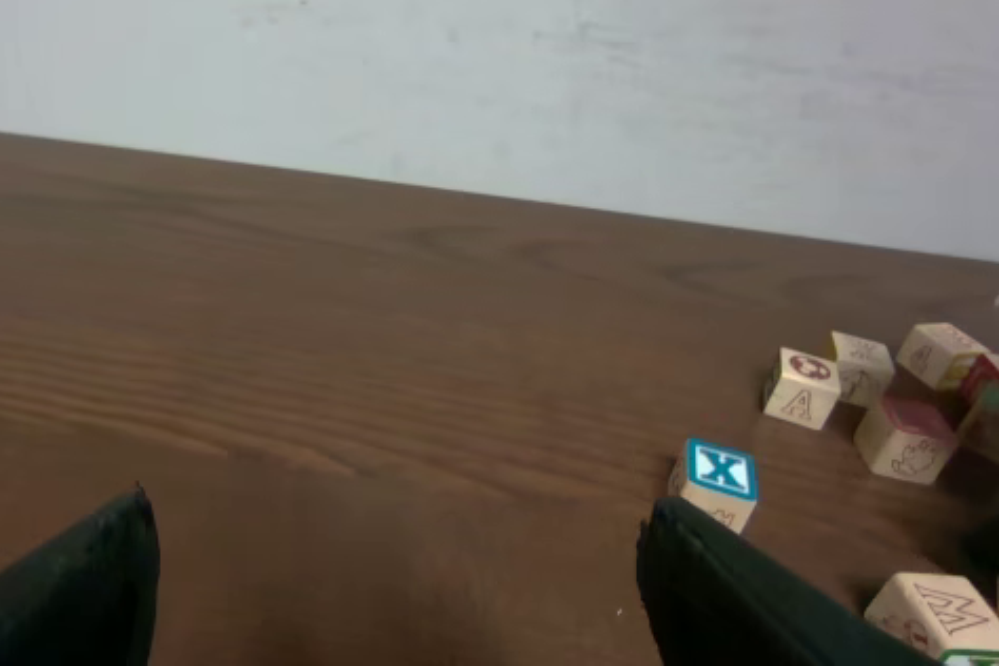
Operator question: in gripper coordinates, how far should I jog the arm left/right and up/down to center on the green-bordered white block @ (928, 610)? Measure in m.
Right by 0.195m, down by 0.145m.

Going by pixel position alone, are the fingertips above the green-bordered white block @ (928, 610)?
Yes.

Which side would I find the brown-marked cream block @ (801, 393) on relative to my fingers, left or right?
Right.

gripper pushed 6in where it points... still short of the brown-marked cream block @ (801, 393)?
Yes.

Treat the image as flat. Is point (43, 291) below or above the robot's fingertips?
Above.

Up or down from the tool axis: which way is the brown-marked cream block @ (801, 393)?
Down.

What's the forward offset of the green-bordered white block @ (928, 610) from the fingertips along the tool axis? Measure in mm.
Roughly 102mm.

